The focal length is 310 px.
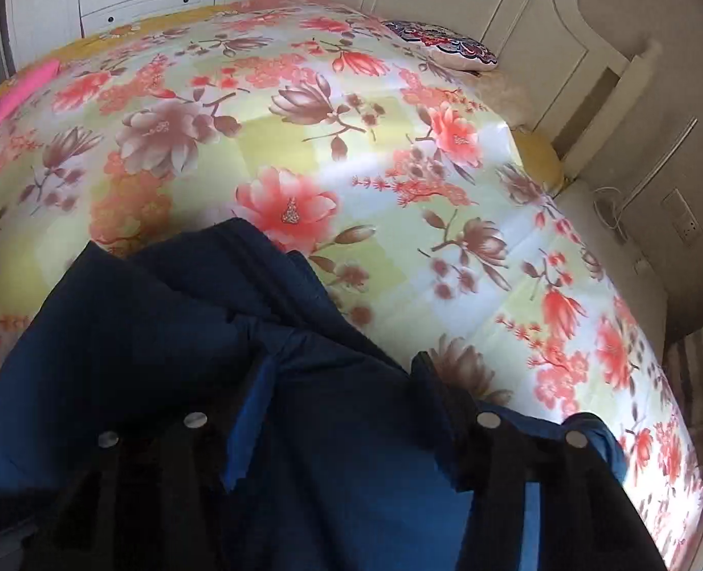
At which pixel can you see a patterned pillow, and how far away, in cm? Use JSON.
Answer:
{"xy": [442, 46], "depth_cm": 59.3}

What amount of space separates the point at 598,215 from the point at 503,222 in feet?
2.251

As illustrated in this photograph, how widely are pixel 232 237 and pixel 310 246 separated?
0.240 feet

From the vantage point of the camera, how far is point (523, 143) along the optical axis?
27.77 inches

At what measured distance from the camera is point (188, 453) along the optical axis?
0.059m

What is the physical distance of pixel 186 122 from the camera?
18.5 cm

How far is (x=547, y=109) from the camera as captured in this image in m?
0.724

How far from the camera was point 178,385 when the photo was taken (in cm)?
10.2

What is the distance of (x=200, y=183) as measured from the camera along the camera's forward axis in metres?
0.188

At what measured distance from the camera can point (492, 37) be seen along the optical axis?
2.346 feet

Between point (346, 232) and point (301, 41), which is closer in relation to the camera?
point (346, 232)

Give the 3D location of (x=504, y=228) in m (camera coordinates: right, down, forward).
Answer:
(0.141, -0.052, 0.264)

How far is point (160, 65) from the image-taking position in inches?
8.19

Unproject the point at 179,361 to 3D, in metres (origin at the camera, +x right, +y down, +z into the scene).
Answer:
(-0.066, 0.029, 0.106)

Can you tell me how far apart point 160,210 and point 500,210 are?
0.948 feet

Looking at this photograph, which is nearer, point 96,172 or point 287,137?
point 96,172

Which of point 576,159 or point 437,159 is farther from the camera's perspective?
point 576,159

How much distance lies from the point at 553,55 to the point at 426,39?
0.424m

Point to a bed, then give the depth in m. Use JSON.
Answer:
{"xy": [523, 275], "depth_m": 0.242}

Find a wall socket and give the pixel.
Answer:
[686,229]
